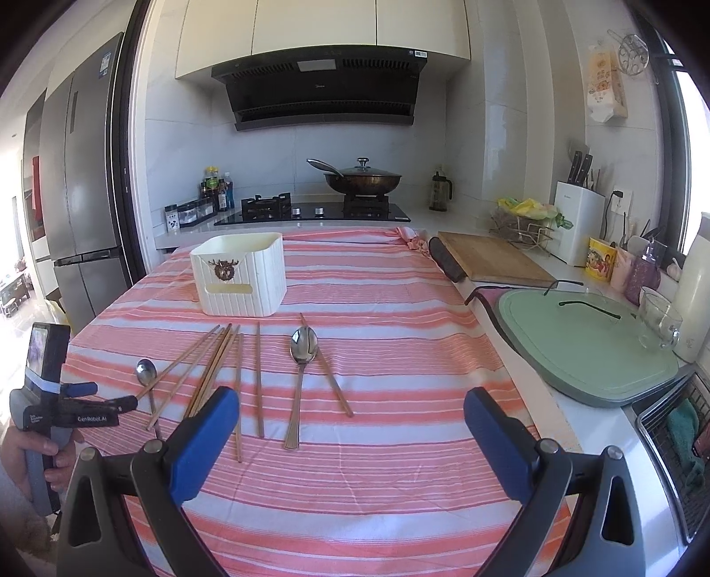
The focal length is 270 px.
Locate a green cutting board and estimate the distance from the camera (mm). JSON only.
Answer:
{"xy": [581, 346], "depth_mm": 273}

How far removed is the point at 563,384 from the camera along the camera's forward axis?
0.732 feet

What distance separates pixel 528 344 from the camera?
28.6 cm

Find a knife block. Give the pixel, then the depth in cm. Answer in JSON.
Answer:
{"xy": [577, 228], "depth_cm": 57.5}

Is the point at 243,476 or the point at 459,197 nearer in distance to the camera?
the point at 243,476

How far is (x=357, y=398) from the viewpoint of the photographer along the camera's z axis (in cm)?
32.1

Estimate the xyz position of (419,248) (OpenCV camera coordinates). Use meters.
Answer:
(0.212, -0.179, 0.807)

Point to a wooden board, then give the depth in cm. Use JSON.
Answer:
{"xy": [493, 260], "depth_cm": 54.2}

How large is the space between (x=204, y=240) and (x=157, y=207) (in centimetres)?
31.1

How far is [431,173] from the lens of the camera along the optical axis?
4.140ft

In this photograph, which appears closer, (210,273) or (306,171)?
(210,273)

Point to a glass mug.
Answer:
(658, 321)

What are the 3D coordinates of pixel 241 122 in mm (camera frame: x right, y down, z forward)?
(-548, -928, 1058)

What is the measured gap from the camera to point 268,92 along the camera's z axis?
3.061 feet

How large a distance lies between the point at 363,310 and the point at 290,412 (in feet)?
0.824

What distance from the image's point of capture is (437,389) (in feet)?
1.076

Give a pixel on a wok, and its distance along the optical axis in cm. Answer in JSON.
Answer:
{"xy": [362, 179], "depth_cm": 94.1}

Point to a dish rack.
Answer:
(674,435)

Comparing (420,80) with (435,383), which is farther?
(420,80)

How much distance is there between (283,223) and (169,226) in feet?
1.659

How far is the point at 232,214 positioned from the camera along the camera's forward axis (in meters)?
1.166

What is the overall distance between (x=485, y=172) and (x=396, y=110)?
1.851ft

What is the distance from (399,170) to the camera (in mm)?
1268
